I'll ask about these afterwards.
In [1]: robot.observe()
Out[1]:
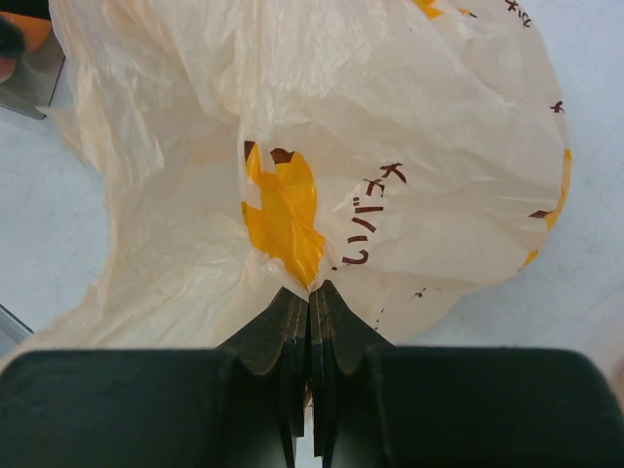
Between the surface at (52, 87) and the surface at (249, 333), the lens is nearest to the surface at (249, 333).
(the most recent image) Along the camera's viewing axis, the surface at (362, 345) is 0.081 m out.
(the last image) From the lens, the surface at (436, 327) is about 0.299 m away.
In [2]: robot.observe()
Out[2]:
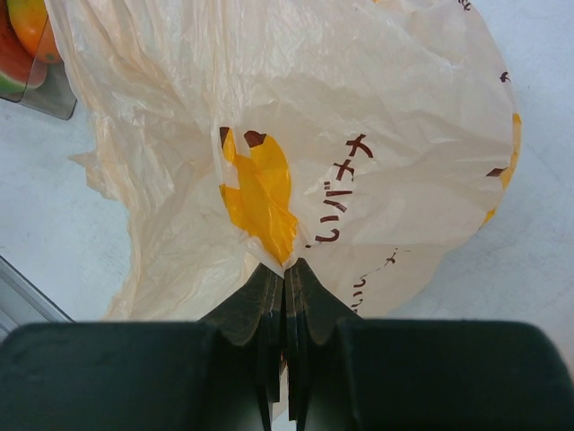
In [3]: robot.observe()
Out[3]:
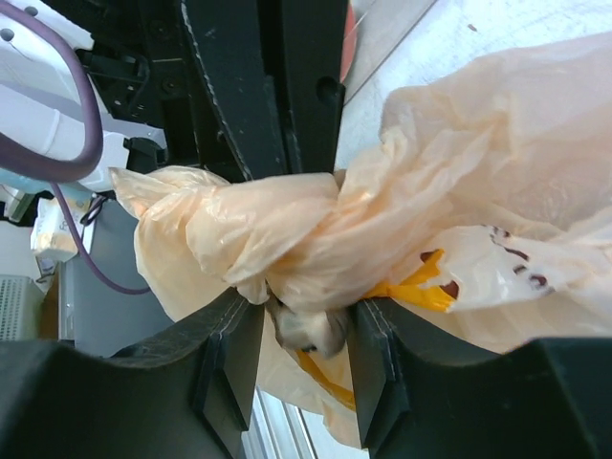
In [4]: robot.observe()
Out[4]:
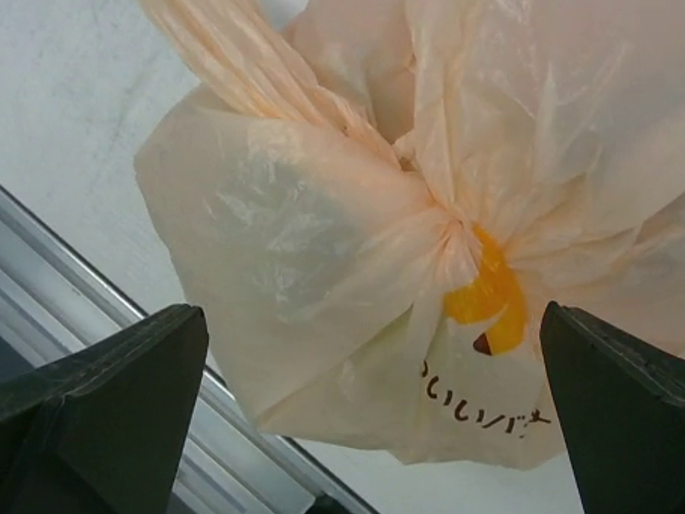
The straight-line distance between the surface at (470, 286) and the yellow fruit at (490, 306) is 0.009 m.
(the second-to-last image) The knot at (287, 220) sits 0.100 m from the camera.
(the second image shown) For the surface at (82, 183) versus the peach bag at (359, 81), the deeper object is the surface at (82, 183).
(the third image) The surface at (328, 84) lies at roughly 0.117 m from the camera.
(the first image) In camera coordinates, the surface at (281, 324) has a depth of 0.095 m.
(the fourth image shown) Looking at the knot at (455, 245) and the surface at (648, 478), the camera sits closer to the surface at (648, 478).
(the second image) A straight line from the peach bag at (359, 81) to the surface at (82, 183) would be 0.354 m long.
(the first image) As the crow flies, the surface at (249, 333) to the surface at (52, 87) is 0.402 m.
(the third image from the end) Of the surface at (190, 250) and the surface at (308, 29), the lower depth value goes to the surface at (308, 29).
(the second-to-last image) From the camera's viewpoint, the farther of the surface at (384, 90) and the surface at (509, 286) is the surface at (384, 90).
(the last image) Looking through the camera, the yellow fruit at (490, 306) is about 0.181 m away.
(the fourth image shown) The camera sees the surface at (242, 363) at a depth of 0.216 m.
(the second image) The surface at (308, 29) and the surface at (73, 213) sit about 0.358 m from each other.
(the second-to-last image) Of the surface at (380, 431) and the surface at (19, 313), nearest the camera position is the surface at (380, 431).
